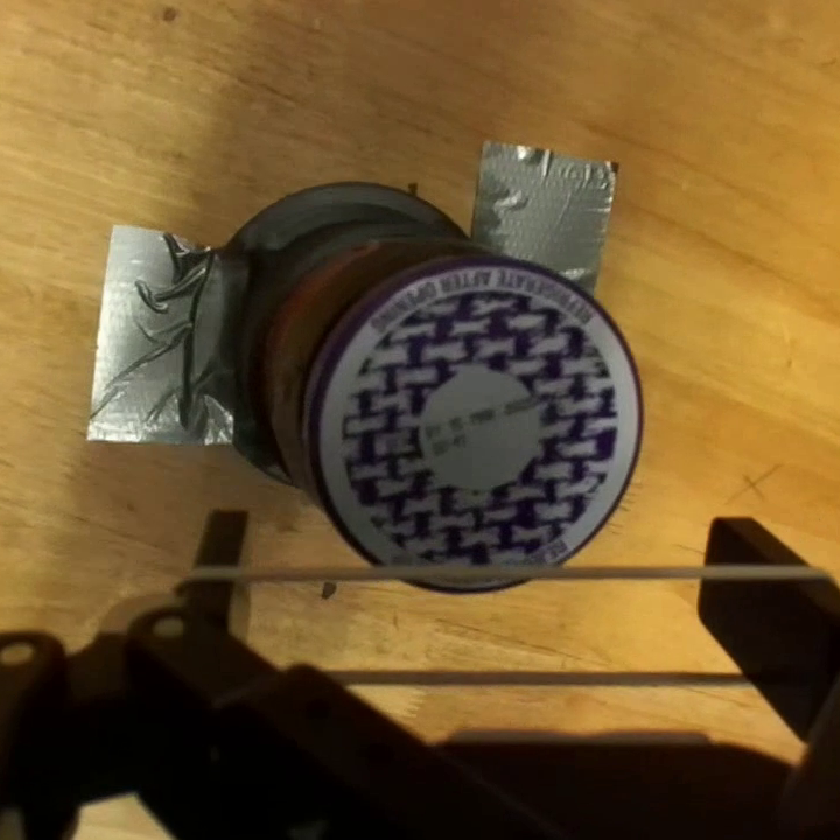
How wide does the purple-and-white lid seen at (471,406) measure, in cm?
Looks like 6.4 centimetres.
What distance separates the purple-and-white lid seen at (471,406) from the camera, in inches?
Roughly 6.2 inches.
